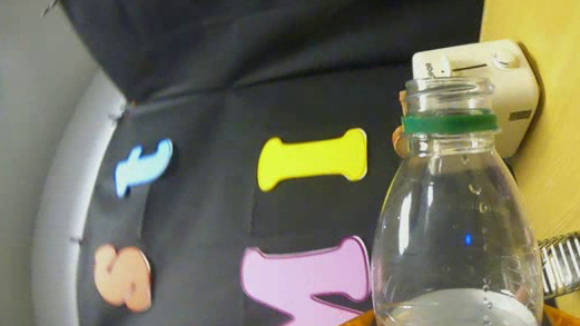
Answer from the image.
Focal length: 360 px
Estimate the true distance between the spot at pixel x=303, y=39 and the spot at pixel x=544, y=7. Give it in cm. Format: JSON
=> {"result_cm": 82.7}
If you stretched a string from the spot at pixel x=168, y=282 straight to the spot at pixel x=287, y=173, how long would it be? Give it in cm. Format: JSON
=> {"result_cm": 46.1}
distance camera the spot at pixel x=444, y=115
Give it in cm. Format: JSON
=> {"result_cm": 10.1}
Quick one: depth of the spot at pixel x=544, y=7? Give it in cm. Format: JSON
=> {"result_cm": 34.0}
